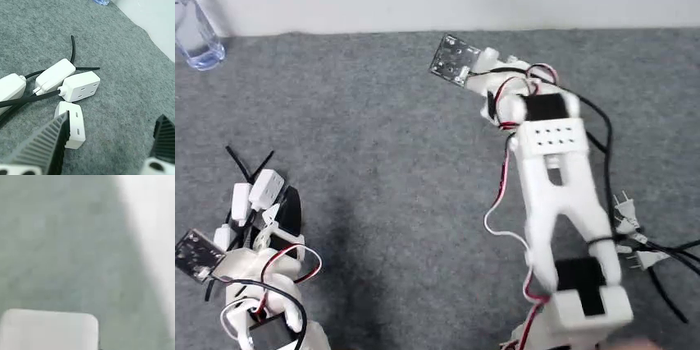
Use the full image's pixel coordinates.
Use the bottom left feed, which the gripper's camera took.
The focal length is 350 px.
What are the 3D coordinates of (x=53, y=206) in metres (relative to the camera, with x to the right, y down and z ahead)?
(-0.028, -0.047, 0.297)

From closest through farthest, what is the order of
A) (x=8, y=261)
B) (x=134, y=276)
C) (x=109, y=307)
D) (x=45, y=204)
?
(x=8, y=261), (x=45, y=204), (x=109, y=307), (x=134, y=276)

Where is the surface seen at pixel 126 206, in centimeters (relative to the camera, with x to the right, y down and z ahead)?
(3.7, -5.3, 34.2)

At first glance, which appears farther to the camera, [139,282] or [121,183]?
[139,282]

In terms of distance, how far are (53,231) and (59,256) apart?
0.069ft

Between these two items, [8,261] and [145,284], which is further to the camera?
[145,284]

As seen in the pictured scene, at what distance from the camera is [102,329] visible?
0.32m

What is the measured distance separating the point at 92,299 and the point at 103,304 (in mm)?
15

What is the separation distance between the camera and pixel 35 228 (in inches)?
11.07

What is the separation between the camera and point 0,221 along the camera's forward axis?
26.0cm

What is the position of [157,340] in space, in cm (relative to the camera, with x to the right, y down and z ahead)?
(7.6, 8.5, 38.0)

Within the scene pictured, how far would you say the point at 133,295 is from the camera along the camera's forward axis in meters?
0.36

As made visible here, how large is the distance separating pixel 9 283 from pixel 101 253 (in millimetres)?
104

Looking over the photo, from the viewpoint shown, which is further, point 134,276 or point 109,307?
point 134,276

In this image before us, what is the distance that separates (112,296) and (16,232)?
0.12 meters

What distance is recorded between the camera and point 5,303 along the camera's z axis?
0.26m

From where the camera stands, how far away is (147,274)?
0.36m

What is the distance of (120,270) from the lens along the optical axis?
34.8 cm

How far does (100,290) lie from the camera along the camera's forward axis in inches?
12.84

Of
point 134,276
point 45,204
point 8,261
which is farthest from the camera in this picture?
point 134,276

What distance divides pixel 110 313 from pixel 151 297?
61 millimetres

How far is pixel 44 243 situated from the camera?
0.940 ft

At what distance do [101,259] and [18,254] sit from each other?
91 mm
